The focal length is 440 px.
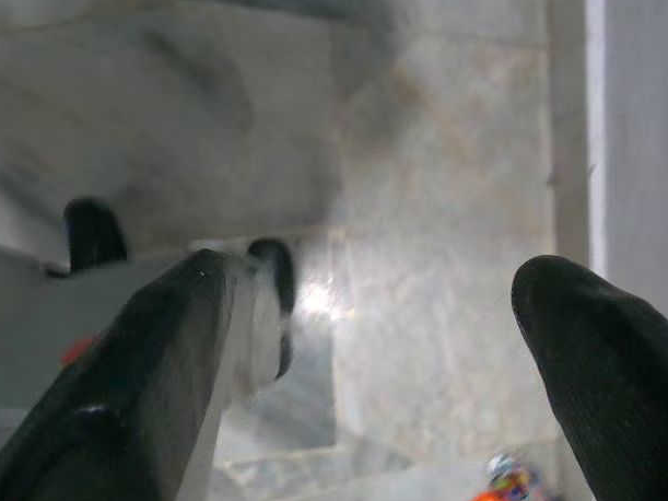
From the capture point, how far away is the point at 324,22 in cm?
59.5

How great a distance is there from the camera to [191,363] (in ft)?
0.247

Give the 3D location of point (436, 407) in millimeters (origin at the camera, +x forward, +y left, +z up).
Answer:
(661, -151, -232)

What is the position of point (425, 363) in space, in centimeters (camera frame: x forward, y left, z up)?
(65.2, -13.3, -16.5)

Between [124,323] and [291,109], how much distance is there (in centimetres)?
57.5

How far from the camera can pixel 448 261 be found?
24.92 inches

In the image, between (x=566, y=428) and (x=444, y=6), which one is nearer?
(x=566, y=428)

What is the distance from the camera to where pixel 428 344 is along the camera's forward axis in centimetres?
64.8

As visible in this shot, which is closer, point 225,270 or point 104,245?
point 225,270

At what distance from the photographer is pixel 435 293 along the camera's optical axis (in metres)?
0.639

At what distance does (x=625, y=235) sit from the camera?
50.3 centimetres

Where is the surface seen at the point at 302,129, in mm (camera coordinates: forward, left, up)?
(610, 44, 165)

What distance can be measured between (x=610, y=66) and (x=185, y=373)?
1.970 feet

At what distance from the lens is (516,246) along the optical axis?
630 mm

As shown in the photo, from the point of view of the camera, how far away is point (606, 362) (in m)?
0.069

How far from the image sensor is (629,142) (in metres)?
0.487

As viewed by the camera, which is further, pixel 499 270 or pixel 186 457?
pixel 499 270

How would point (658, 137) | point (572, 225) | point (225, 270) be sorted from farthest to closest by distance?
point (572, 225) > point (658, 137) > point (225, 270)

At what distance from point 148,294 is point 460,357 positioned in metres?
0.632

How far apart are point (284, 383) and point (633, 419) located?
627 millimetres

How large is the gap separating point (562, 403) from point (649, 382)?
2.2 cm

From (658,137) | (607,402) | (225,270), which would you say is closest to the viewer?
(607,402)

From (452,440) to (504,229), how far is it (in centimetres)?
32.2
